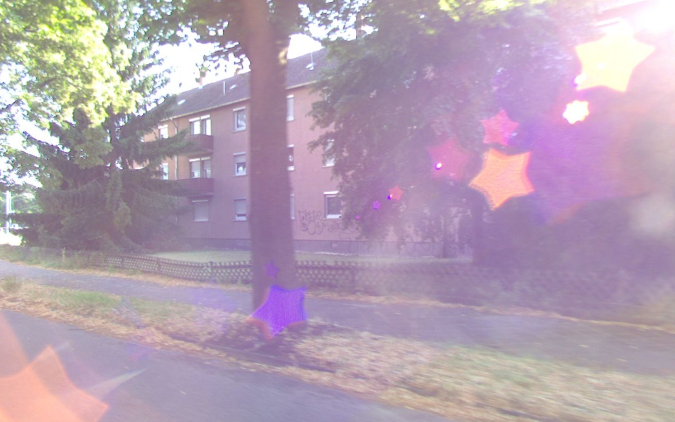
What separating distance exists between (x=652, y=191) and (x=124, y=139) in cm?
3013

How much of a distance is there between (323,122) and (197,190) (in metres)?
10.5

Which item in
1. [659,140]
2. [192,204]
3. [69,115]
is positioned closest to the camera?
[659,140]

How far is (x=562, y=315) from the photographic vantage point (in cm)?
823

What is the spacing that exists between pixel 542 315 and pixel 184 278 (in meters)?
10.1

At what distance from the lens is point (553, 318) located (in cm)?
813

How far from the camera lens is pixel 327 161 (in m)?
29.0

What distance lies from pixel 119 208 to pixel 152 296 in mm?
18654

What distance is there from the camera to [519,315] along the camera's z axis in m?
8.37

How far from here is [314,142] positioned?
29.4 m

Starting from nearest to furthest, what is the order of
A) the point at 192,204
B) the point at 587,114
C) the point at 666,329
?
the point at 666,329, the point at 587,114, the point at 192,204

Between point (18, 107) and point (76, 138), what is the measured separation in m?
10.5

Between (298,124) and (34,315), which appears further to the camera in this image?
(298,124)

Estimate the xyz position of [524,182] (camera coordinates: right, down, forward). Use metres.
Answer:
(3.58, -0.53, 10.40)

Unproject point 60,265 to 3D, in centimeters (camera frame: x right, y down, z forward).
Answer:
(-1077, 206, 2069)

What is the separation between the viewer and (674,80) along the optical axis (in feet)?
29.6

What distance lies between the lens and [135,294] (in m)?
13.0

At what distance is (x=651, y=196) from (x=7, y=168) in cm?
1807

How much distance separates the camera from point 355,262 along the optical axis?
35.9 feet

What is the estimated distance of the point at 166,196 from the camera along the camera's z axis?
3359 centimetres

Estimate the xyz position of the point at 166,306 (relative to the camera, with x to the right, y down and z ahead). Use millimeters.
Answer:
(-3238, 1749, 10037)

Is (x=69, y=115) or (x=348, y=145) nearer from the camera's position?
(x=348, y=145)

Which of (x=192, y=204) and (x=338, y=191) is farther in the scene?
(x=192, y=204)
